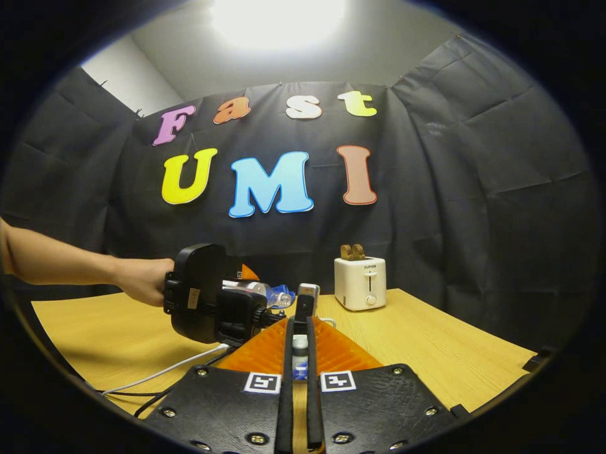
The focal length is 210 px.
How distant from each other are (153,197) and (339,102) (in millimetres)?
1144

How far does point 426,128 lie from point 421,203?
46.4cm

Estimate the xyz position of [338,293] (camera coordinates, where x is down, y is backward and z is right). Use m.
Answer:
(0.254, -0.641, 0.121)

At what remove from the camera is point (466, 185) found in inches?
23.79

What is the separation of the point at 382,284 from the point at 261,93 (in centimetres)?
129.4

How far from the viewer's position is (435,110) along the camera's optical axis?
28.52 inches

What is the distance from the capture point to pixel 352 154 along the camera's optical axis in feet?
2.802

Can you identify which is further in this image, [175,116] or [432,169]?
[175,116]

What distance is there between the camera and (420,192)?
30.30 inches

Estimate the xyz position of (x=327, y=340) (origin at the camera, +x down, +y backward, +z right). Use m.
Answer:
(0.077, -0.102, 0.015)

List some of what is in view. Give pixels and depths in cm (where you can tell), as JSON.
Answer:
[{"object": "bottle", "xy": [263, 289]}, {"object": "teapot lid", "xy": [300, 357]}, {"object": "toaster", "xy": [360, 284], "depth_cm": 52.2}]

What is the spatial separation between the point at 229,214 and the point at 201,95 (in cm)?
127.3

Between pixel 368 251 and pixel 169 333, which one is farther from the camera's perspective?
pixel 368 251

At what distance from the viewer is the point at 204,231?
784 mm

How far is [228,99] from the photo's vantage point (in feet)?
3.148

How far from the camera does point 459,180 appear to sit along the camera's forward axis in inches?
24.86

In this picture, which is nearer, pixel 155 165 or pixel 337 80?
pixel 155 165

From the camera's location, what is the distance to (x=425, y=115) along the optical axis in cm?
77.2
